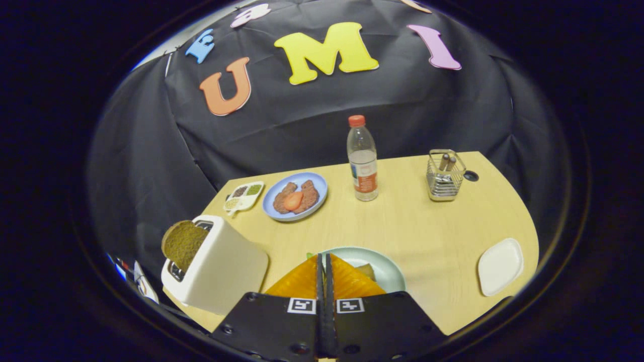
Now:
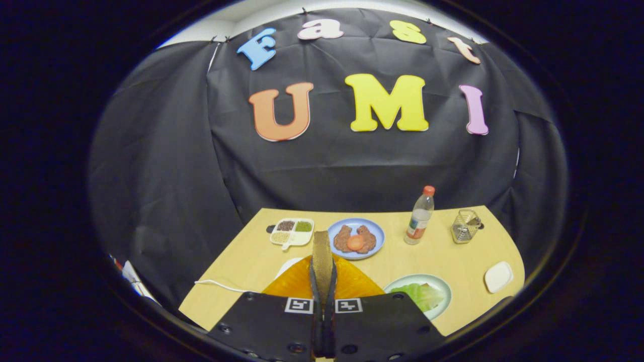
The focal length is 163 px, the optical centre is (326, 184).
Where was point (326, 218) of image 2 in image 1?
[275, 177]
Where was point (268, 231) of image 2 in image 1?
[226, 200]
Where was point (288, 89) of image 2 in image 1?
[228, 68]
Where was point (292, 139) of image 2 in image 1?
[239, 108]
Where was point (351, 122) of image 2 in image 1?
[290, 77]
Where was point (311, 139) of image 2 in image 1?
[257, 103]
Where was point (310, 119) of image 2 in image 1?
[251, 86]
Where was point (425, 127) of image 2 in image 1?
[375, 66]
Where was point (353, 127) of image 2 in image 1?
[292, 82]
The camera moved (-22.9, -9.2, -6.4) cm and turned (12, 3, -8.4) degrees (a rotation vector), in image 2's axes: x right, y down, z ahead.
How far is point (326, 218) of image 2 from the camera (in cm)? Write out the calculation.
Match in image 1: (275, 177)
Lens distortion: small
With the camera's turn undone = (275, 177) rotated by (-12, -3, 8.4) degrees = (264, 203)
Disparity in x = 264 - 326 = -62 px
Pixels from centre = 264 - 326 = -62 px
Depth = (focal length * move right - pixels from centre * move ahead) / disparity = (163 * (-22.9) - (-62) * (-6.4)) / (-62) = (-3732.7 - 396.8) / (-62) = -4129.5 / (-62) = 66.6 cm
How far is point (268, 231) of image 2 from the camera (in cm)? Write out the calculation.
Match in image 1: (226, 200)
Lens distortion: too large to triangulate
Depth by eye ≈ 61.3 cm
